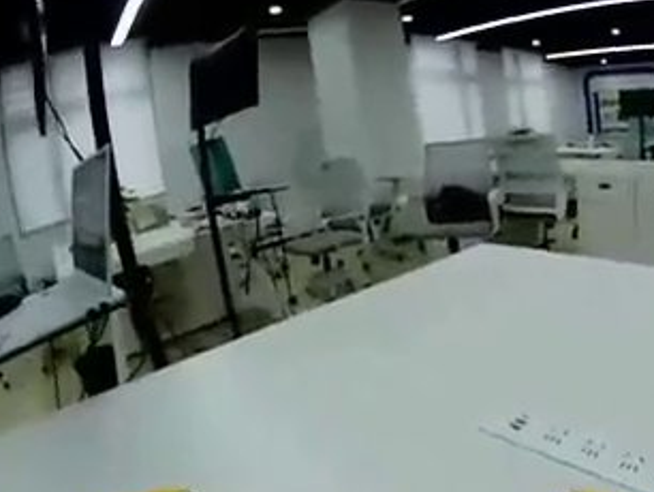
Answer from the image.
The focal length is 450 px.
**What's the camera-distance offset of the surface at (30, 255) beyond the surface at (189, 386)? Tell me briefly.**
Looks like 3.34 m.

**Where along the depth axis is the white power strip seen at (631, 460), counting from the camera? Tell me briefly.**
Estimated at 0.30 m.

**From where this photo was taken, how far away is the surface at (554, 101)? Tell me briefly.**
Approximately 6.02 m.

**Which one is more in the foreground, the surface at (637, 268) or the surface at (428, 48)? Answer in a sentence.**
It looks like the surface at (637, 268) is nearer.

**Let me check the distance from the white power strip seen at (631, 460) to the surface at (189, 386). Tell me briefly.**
Close to 0.57 m.

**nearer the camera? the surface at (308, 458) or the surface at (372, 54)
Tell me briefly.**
the surface at (308, 458)

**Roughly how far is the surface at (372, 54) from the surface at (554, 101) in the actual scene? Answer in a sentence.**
It comes to 3.28 m.

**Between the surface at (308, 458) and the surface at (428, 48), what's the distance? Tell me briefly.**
Looks like 5.93 m.

